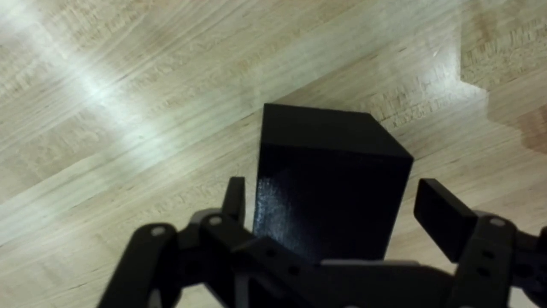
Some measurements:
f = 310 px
Q1. In this image, is the black cube at pixel (x=328, y=132) over 120 mm away from the camera? Answer yes or no.
A1. Yes

Q2. How far into the scene is point (x=89, y=222), counting from the camera?
A2. ~237 mm

Q3. Need to know the nearer one: point (x=345, y=145) or point (x=522, y=15).
A3. Point (x=345, y=145)

Q4. So how far away from us is point (x=433, y=282) in this picture?
A4. ~87 mm

Q5. For this image, determine the depth of point (x=424, y=165).
A5. ~208 mm

Q6. How far away does point (x=312, y=128) sit from the point where this was shot?
A6. ~155 mm

Q7. Distance of point (x=302, y=98) from camera < 460 mm? Answer yes or no.
A7. Yes

Q8. What's the spatial distance between point (x=433, y=282) and the black cube at pixel (x=328, y=132)?
A8. ~81 mm

